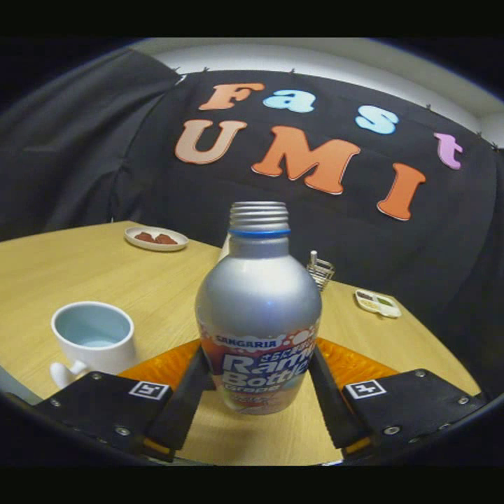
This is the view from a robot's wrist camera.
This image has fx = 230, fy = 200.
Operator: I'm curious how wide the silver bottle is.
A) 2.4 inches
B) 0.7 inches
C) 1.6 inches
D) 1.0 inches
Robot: A
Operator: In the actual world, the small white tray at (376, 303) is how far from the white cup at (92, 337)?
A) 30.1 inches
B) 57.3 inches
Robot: A
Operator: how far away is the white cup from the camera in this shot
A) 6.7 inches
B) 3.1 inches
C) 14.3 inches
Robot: A
